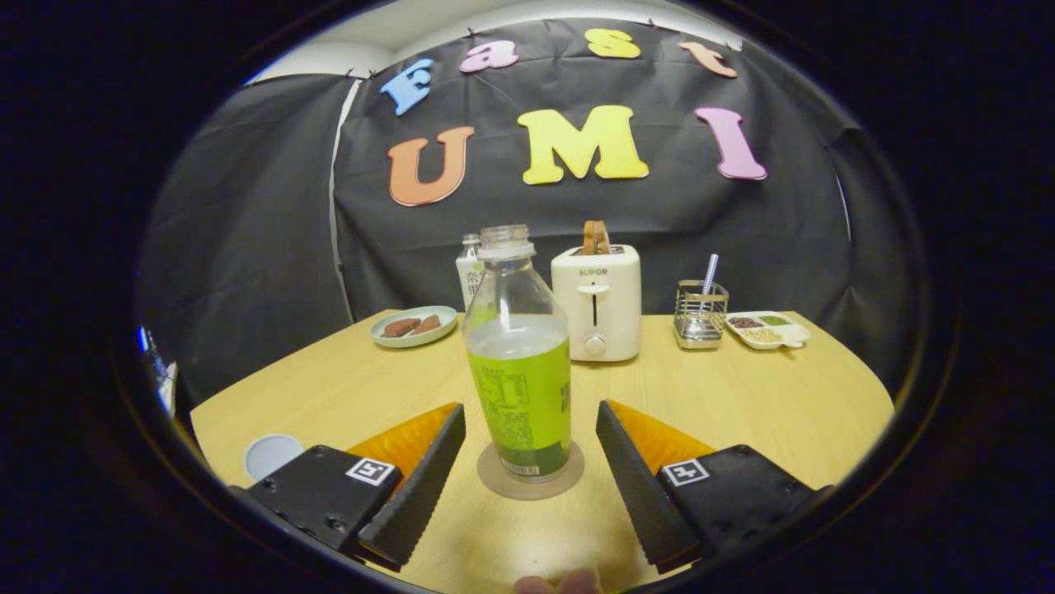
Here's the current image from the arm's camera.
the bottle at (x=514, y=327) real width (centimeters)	6
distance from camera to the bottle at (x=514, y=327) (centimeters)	14
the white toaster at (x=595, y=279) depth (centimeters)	36
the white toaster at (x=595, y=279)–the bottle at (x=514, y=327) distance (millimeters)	246
